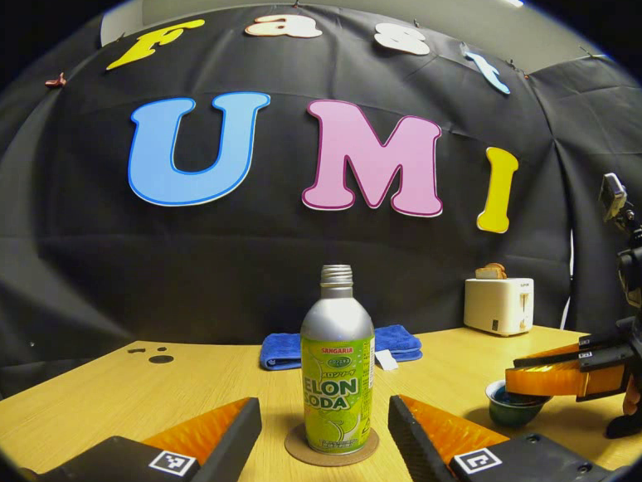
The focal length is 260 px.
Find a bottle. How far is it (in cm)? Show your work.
Location: (336, 326)
Edges: (302, 359), (373, 359)
Size in pixels = 373 − 302 = 71 px
Physical size ≈ 5.6 cm
Depth = focal length × physical size ÷ size in pixels = 260 × 5.6 ÷ 71 = 20.5 cm
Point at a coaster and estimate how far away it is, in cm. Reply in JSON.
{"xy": [303, 453], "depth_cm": 20.1}
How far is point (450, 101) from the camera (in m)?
0.546
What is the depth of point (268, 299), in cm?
54.8
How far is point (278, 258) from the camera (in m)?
0.529
